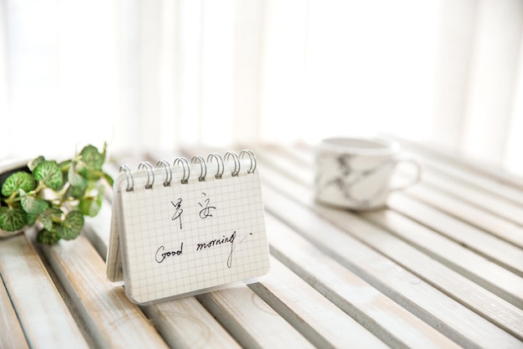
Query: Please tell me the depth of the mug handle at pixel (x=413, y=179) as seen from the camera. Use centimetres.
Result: 105.1
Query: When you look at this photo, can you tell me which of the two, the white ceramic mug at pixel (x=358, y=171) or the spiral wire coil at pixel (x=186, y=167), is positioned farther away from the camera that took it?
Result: white ceramic mug
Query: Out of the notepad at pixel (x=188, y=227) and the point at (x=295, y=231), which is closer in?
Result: notepad at pixel (x=188, y=227)
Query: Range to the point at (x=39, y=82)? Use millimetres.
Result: 1135
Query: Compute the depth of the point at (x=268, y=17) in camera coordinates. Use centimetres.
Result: 125.8
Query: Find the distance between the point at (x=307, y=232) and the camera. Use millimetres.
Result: 949
